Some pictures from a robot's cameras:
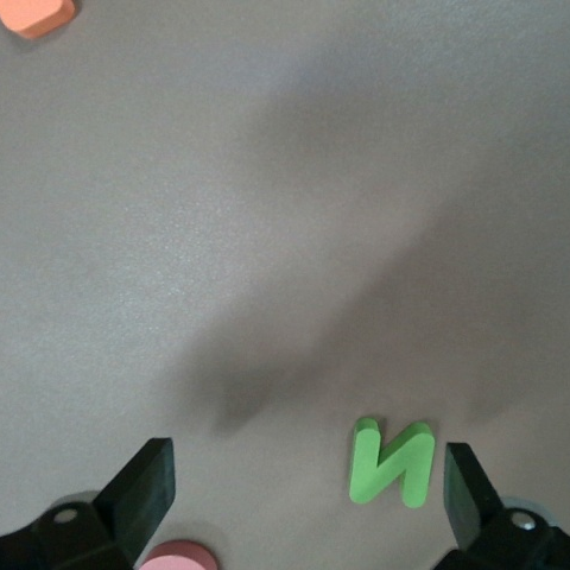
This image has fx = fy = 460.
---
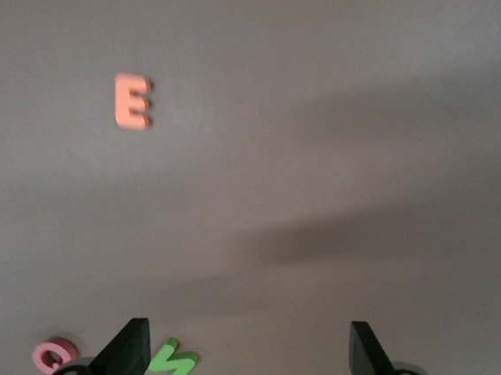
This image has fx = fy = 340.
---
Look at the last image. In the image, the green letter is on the left.
